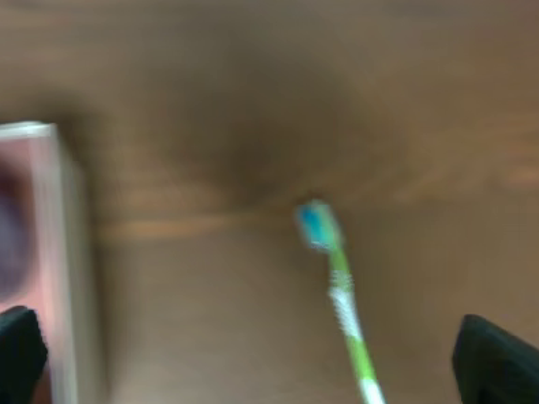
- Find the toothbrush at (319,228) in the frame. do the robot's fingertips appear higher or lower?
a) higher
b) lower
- b
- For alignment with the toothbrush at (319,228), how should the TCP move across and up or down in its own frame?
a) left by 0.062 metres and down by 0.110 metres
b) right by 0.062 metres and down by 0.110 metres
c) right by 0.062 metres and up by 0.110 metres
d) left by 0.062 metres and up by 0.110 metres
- b
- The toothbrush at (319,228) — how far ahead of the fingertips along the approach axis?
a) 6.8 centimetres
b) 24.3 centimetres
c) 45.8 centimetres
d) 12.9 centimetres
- b
